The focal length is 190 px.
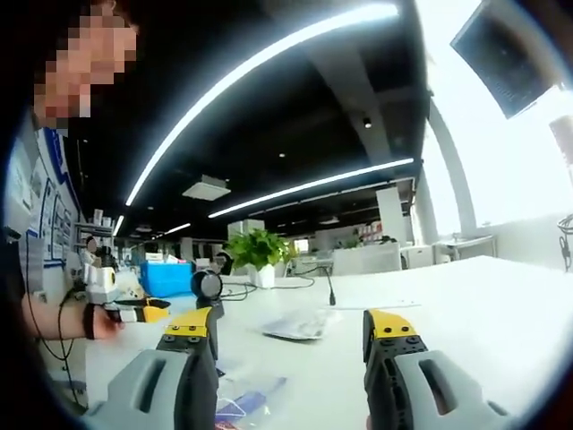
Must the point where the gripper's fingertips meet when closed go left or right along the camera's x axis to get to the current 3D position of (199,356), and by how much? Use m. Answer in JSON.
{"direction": "left", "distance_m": 0.052}

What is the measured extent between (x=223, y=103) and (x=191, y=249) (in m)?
4.636

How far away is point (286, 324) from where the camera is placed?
0.371 metres

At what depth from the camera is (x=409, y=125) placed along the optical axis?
101.99 inches

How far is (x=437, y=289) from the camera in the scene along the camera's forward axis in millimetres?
422

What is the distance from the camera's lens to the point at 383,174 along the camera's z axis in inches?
174.51

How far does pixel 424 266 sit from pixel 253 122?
3.360 m

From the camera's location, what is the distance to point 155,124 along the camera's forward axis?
1.977 m

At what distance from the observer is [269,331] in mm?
346

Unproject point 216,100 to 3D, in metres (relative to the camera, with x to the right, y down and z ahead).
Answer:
(-1.081, -1.591, 1.972)

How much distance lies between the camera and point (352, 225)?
542.7 cm

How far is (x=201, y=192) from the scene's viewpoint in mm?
4068

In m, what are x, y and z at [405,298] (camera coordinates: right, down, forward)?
(0.300, 0.218, 0.438)

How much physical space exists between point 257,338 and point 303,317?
0.410 ft

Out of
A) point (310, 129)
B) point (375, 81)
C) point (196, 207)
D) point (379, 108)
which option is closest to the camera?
point (375, 81)

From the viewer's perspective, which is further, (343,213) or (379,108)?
(343,213)

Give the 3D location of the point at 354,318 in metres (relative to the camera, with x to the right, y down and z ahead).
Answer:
(0.129, 0.225, 0.383)

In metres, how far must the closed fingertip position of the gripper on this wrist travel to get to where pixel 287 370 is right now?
0.173

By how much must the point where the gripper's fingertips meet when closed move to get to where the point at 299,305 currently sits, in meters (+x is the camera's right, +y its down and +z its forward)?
(-0.006, 0.210, 0.431)

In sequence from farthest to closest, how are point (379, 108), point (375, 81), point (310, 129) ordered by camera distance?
point (310, 129)
point (379, 108)
point (375, 81)

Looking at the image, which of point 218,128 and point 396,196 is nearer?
point 218,128

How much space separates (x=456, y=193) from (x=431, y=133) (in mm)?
1178

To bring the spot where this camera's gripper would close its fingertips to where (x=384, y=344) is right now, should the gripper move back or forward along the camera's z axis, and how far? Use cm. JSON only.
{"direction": "back", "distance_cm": 6.3}

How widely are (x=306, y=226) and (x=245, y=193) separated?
2.028 m

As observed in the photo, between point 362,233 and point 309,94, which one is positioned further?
point 362,233

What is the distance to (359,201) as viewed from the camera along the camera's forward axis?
17.931ft

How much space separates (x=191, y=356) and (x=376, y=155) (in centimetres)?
409.2
